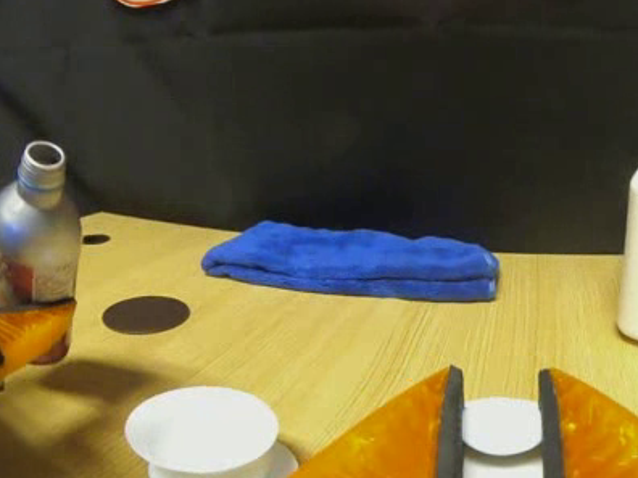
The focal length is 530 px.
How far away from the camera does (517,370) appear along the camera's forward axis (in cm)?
40.0

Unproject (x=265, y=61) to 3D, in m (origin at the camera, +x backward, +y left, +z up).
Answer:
(-0.699, 0.088, 0.276)

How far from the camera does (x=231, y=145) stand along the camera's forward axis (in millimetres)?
789

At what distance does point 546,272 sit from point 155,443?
1.696ft

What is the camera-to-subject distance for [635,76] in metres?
0.471

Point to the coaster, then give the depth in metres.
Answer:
(147, 316), 0.564 metres

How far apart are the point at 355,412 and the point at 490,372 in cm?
12.1

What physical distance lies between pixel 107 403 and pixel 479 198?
513 millimetres

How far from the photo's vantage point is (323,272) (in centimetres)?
62.5

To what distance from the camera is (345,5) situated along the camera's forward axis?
1.991 ft

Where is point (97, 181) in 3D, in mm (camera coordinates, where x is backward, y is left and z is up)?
(-993, 463, 108)

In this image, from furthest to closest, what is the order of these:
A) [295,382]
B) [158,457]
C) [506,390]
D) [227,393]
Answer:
[295,382] > [506,390] > [227,393] > [158,457]

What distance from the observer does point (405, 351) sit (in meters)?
0.462

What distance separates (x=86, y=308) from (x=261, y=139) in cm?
37.5

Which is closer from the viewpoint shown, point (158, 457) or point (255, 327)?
point (158, 457)

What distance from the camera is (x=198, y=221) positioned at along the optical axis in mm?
892

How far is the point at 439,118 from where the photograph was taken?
0.615m

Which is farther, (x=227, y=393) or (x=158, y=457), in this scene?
(x=227, y=393)

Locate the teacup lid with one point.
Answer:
(503,430)
